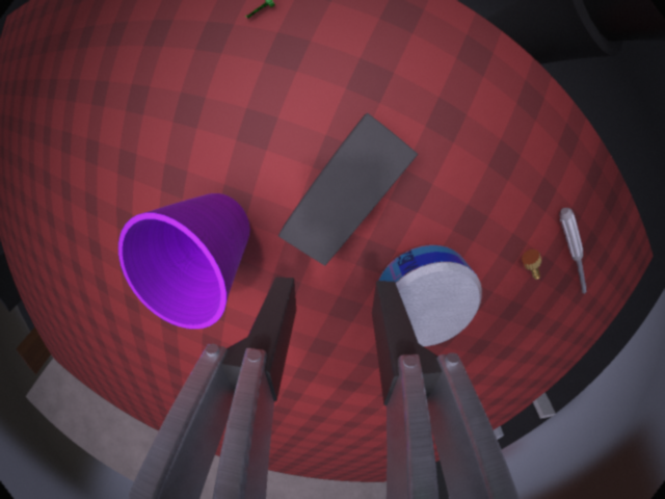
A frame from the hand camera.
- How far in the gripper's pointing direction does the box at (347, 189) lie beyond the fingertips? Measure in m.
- It's 0.051 meters.
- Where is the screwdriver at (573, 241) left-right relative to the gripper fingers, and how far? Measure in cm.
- For the screwdriver at (573, 241): 23.3 centimeters right.
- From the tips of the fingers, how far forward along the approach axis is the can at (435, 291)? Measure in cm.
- Around 3.9 centimeters to go.
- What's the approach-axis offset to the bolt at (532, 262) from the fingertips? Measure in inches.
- Roughly 2.3 inches ahead of the tips.
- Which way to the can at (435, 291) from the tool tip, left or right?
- From what I can see, right.
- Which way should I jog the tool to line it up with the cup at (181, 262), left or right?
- Hmm, left.
